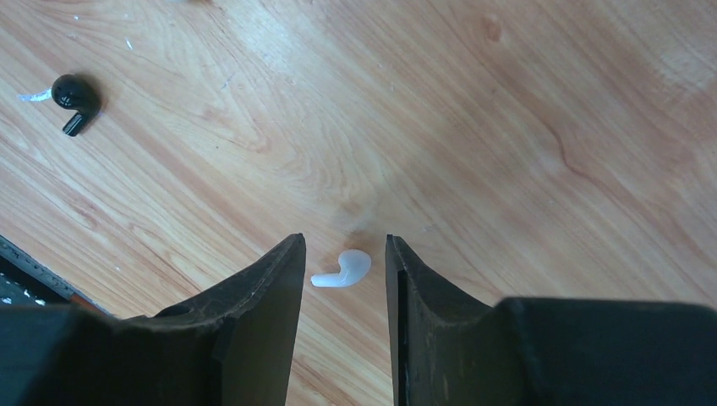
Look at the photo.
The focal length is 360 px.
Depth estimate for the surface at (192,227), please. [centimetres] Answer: About 19.0 cm.
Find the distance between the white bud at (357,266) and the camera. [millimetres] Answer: About 173 mm.
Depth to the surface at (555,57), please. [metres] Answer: Around 0.127 m.
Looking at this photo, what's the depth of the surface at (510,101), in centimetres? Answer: 13.6 cm or so.
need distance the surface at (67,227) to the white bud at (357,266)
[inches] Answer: Approximately 6.8 in.
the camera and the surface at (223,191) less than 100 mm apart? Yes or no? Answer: no
